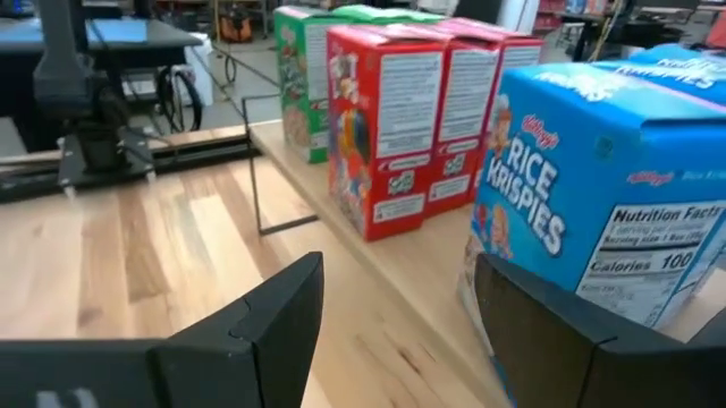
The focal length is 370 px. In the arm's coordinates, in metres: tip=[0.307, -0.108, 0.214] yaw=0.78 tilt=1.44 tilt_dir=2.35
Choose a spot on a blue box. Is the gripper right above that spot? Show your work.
Blue box: at (601, 197)
Going straight down, the gripper lands: below the image
Offset right in the image ≈ 0.061 m
Offset up in the image ≈ 0.013 m
Image right, in the arm's axes = (cos(yaw), sin(yaw)) = (cos(0.78), sin(0.78)) = (0.711, 0.703)
Image up, in the arm's axes = (-sin(yaw), cos(yaw)) = (-0.703, 0.711)
Move = offset right × image right + offset up × image up = 0.061 × (0.711, 0.703) + 0.013 × (-0.703, 0.711) = (0.034, 0.052) m
Goal = tip + move = (0.307, -0.108) + (0.034, 0.052) = (0.341, -0.056) m
Distance to move = √(0.034² + 0.052²) = 0.062 m
Lined up (within 0.02 m)? 0.062 ≥ 0.02, so no
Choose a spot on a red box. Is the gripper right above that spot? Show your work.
Red box: at (517, 47)
Going straight down, the gripper lands: below the image
Offset right in the image ≈ 0.085 m
Offset up in the image ≈ 0.172 m
Image right, in the arm's axes = (cos(yaw), sin(yaw)) = (cos(0.78), sin(0.78)) = (0.711, 0.703)
Image up, in the arm's axes = (-sin(yaw), cos(yaw)) = (-0.703, 0.711)
Move = offset right × image right + offset up × image up = 0.085 × (0.711, 0.703) + 0.172 × (-0.703, 0.711) = (-0.060, 0.182) m
Goal = tip + move = (0.307, -0.108) + (-0.060, 0.182) = (0.247, 0.074) m
Distance to move = √((-0.060)² + 0.182²) = 0.192 m
Lined up (within 0.02 m)? 0.192 ≥ 0.02, so no
